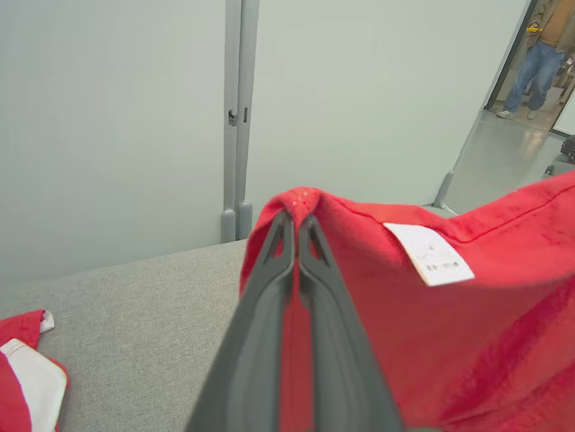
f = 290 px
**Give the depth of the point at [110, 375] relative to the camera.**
It's roughly 27.5 cm from the lens.

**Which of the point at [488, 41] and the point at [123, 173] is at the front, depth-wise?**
The point at [123, 173] is closer to the camera.

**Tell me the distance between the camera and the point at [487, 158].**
That's 231.5 cm.

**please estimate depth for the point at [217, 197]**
72.9 cm, roughly.

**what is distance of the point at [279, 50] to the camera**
It's roughly 60.8 cm from the lens.

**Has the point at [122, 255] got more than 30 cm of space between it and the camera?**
Yes

